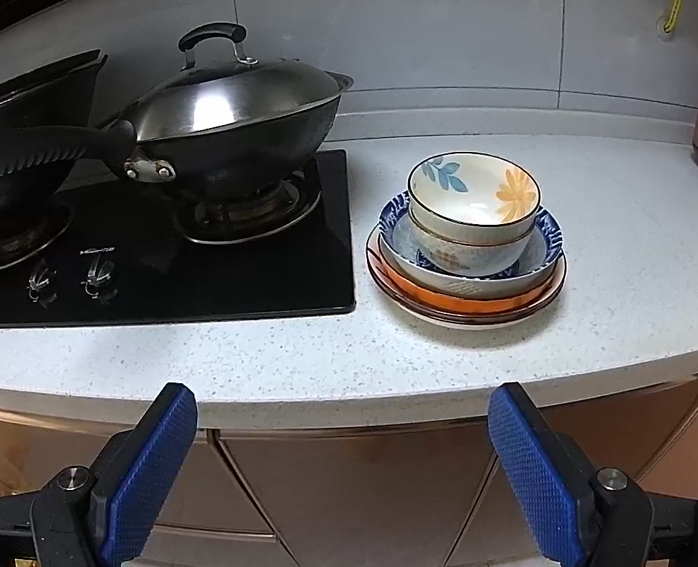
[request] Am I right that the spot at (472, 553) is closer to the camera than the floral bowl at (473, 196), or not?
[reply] no
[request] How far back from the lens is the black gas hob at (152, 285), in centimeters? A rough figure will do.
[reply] roughly 45 centimeters
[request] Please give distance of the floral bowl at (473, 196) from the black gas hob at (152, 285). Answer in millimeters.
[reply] roughly 351 millimeters
